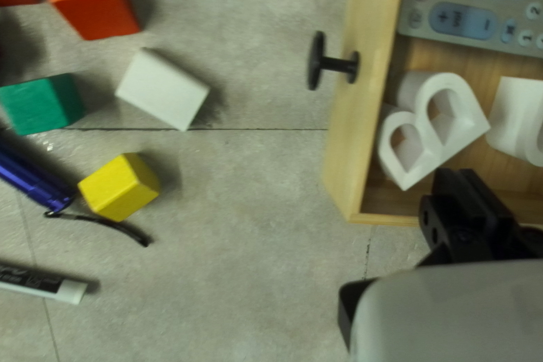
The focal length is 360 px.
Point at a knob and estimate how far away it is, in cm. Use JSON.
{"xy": [332, 60], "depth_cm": 18.9}
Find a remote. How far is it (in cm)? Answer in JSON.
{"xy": [506, 29], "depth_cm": 20.9}
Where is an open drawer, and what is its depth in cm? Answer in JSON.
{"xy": [347, 151], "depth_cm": 19.8}
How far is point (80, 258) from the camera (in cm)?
31.1
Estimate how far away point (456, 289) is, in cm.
7.6
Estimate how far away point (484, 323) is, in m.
0.07
